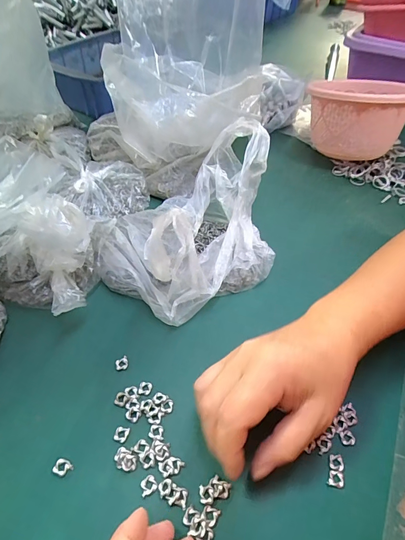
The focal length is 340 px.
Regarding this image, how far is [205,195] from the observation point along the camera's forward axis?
38.1 centimetres

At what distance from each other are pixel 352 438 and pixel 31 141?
500 mm

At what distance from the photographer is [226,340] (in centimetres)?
31.3

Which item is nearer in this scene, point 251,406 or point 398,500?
point 251,406

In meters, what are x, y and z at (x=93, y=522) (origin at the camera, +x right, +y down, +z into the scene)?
(-0.069, 0.161, 0.216)

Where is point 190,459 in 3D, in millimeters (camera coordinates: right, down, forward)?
(-9, 136, 243)

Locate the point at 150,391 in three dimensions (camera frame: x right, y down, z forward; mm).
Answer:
(-42, 98, 274)

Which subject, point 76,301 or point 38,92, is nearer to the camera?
point 76,301

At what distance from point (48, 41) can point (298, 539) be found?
0.967 m

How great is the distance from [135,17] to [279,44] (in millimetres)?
520

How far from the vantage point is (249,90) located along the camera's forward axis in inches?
17.44

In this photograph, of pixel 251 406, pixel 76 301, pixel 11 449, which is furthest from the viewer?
pixel 76 301

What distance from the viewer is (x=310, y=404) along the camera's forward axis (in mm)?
212

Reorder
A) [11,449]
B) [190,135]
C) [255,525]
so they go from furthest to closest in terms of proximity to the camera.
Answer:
[190,135]
[11,449]
[255,525]

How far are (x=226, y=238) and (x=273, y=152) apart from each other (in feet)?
0.895

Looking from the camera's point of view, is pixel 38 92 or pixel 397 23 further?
pixel 397 23

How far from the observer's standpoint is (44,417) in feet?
0.850

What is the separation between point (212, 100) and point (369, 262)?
257mm

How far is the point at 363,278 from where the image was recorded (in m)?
0.277

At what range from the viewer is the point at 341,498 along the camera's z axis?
0.230 meters

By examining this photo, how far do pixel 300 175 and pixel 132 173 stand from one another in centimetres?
24.0

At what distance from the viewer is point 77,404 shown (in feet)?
0.874

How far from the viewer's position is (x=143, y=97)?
388 millimetres
